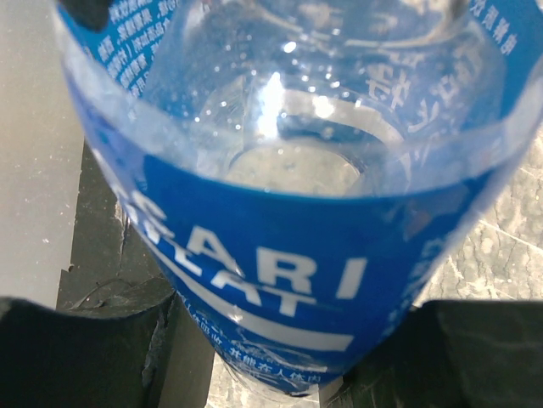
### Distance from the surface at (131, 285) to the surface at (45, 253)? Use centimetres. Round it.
9cm

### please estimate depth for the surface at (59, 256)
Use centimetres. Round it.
30cm

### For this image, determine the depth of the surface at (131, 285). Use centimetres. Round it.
28cm

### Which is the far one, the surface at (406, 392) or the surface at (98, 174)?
the surface at (98, 174)

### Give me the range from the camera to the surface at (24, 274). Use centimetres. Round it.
31cm

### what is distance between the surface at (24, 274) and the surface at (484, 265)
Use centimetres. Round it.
38cm

